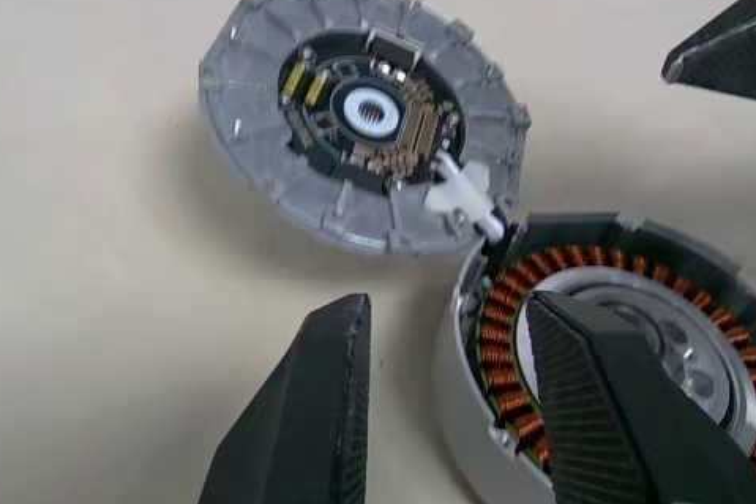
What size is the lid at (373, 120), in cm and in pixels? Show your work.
Real span: about 8.7 cm
Edges: (217, 39), (517, 194)
Span in the image = sqrt((517 - 217)^2 + (194 - 39)^2) = 338 px
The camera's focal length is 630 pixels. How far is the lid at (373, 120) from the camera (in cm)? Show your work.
Depth = focal length * real span / span in the image = 630 * 8.7 / 338 = 16.2 cm
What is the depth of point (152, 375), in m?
0.146
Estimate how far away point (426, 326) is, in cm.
17.2
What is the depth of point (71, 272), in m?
0.160
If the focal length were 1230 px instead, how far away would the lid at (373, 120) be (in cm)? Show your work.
Depth = focal length * real span / span in the image = 1230 * 8.7 / 338 = 31.7 cm
